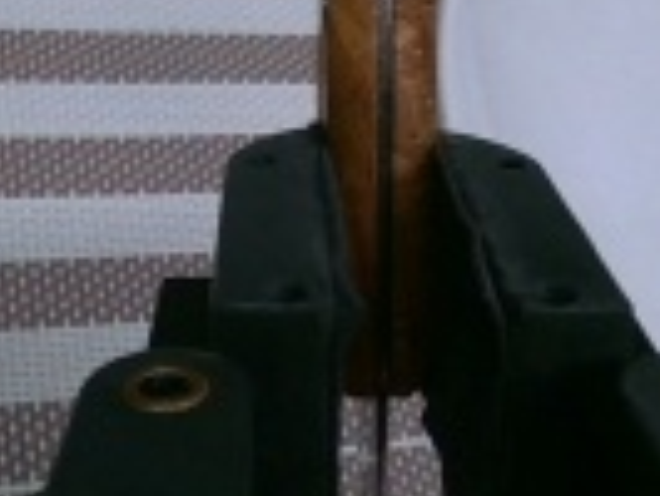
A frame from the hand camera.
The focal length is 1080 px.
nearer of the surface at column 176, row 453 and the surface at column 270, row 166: The surface at column 176, row 453
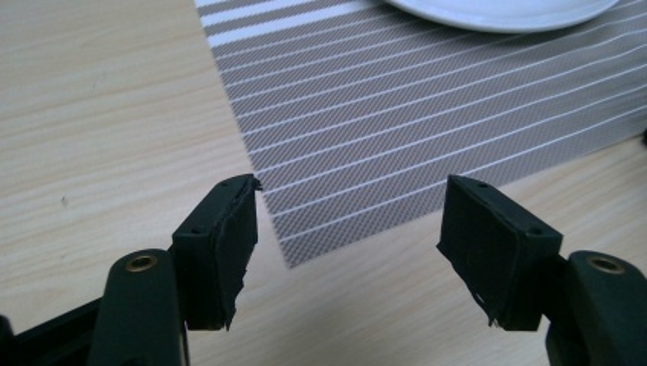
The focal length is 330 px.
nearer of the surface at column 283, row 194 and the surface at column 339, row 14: The surface at column 283, row 194
